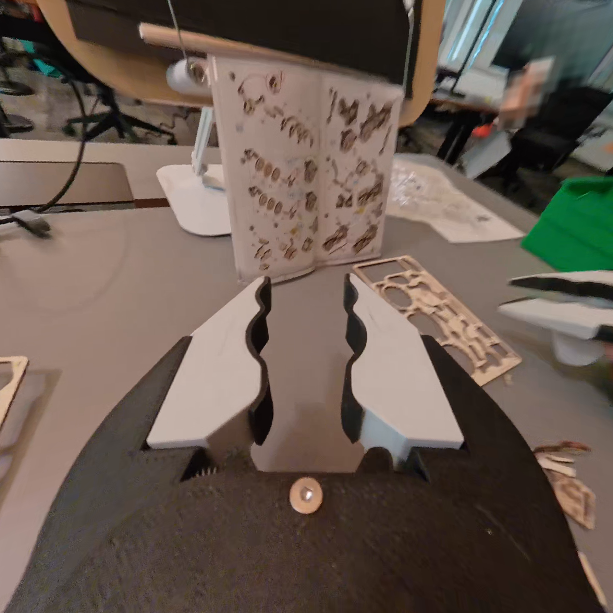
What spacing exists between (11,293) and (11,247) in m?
0.06

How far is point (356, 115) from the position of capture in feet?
0.82

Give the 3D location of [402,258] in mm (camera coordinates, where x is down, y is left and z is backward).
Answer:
(-60, -122, -344)

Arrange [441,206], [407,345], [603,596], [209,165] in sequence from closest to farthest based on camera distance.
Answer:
1. [407,345]
2. [603,596]
3. [209,165]
4. [441,206]

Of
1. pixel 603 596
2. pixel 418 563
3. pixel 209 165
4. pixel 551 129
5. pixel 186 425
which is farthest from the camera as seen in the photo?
pixel 551 129

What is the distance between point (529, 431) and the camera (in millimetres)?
212

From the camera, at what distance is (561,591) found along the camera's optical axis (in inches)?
1.64

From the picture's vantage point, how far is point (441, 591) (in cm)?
3.9

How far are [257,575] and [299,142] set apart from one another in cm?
25.5

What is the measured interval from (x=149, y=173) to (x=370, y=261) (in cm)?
30.5

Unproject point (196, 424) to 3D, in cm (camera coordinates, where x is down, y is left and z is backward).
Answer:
(2.8, 2.6, -6.7)

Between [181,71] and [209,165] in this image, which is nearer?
[181,71]

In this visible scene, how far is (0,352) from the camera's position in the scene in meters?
0.18

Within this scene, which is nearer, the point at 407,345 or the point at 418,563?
the point at 418,563

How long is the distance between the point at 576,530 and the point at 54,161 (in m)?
0.59

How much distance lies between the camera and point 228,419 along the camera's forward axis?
0.07m

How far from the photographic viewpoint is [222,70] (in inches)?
7.28

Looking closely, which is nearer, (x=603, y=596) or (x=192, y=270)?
(x=603, y=596)

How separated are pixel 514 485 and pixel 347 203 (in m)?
0.27

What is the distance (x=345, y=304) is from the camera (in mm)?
134

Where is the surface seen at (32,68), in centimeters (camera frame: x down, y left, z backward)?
(-222.4, 255.0, -263.5)

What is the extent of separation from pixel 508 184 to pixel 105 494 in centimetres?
388.1

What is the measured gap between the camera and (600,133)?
3.17m
